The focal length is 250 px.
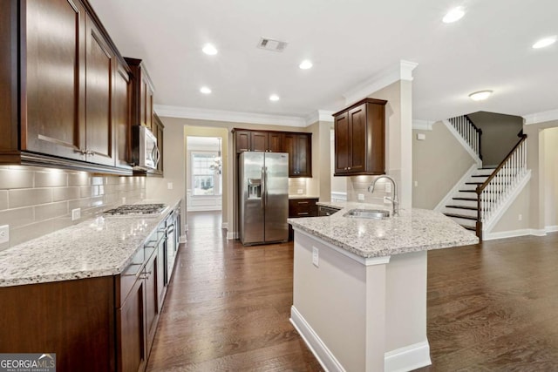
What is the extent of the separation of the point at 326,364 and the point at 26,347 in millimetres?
1587

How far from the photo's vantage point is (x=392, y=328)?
1.58 m

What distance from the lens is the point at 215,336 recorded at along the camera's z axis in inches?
79.3

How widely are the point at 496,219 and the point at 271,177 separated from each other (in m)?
4.83

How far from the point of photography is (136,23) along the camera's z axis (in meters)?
2.28

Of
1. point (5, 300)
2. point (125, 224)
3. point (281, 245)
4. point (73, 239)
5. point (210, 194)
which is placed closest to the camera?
point (5, 300)

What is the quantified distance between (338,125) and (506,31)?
2.07 metres

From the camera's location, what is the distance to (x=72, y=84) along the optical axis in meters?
1.38

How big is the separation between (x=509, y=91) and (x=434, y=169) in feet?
8.03

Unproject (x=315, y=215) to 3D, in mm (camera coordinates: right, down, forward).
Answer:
(762, 624, 5297)

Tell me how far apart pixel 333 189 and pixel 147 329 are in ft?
18.4

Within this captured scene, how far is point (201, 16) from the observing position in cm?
220

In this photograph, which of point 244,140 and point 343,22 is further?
point 244,140

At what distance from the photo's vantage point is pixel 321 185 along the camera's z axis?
545 centimetres

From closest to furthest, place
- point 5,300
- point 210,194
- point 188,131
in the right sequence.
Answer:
point 5,300, point 188,131, point 210,194

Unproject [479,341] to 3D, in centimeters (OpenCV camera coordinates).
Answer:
(154, 120, 194)

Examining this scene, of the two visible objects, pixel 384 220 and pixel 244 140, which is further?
pixel 244 140

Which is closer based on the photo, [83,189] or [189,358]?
[189,358]

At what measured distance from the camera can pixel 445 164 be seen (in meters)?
6.44

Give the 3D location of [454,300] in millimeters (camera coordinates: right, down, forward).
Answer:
(1818, 1182, 2604)

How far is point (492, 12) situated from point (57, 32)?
10.3ft

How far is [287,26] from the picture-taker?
7.72ft

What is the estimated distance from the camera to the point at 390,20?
225 centimetres
